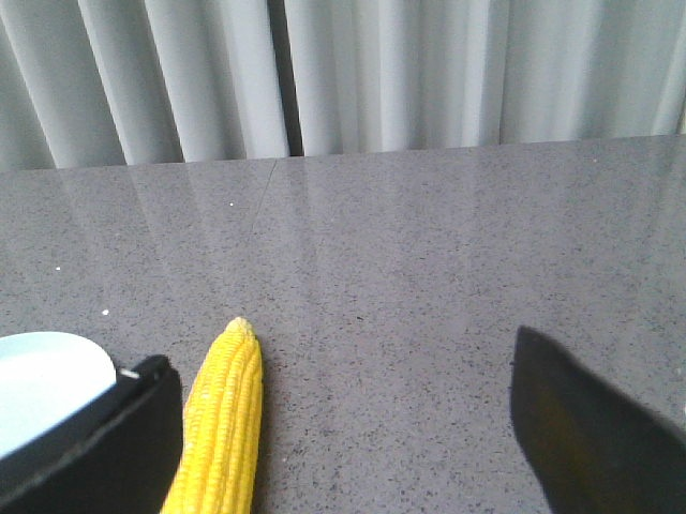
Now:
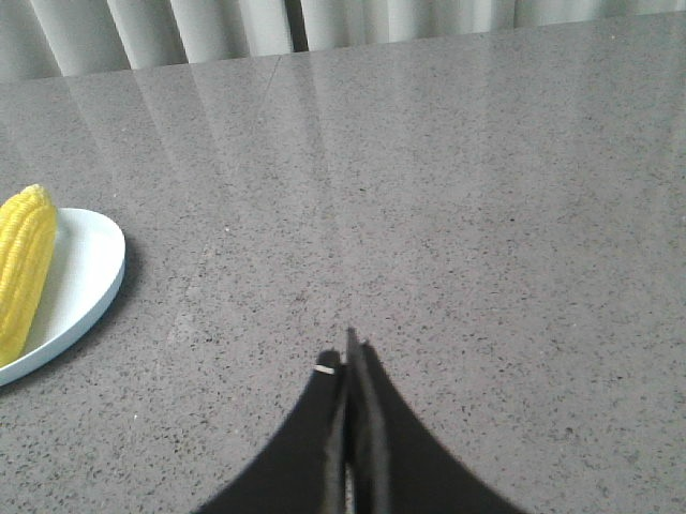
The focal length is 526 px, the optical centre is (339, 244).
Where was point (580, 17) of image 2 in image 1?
[562, 137]
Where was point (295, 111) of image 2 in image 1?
[291, 223]
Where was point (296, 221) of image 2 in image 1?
[293, 352]
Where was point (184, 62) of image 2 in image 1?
[181, 161]
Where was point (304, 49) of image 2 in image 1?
[300, 154]
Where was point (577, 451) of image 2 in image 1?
out of view
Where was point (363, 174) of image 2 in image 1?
[361, 299]
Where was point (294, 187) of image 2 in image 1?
[290, 312]
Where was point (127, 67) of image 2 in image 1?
[122, 163]
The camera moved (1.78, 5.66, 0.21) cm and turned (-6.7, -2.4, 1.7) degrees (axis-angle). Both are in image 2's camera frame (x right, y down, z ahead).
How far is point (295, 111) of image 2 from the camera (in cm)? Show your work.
Same point in image 1: (291, 223)
Lens distortion: small
Without the rotation = (291, 223) rotated by (6.7, 2.4, -1.7) degrees = (311, 162)
Disparity in y = 162 - 111 = 51 px
Pixels from centre = 162 - 244 = -82 px
Depth = (focal length × move down - pixels from centre × move ahead) / disparity = (526 × 5.66 - (-82) × 0.21) / 51 = (2977.16 - (-17.22)) / 51 = 2994.38 / 51 = 58.7 cm
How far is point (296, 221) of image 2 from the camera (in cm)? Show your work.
Same point in image 1: (293, 352)
Lens distortion: small
Without the rotation = (293, 352) rotated by (6.7, 2.4, -1.7) degrees = (318, 290)
Disparity in y = 290 - 221 = 69 px
Pixels from centre = 290 - 244 = 46 px
Depth = (focal length × move down - pixels from centre × move ahead) / disparity = (526 × 5.66 - 46 × 0.21) / 69 = (2977.16 - 9.66) / 69 = 2967.5 / 69 = 43.0 cm
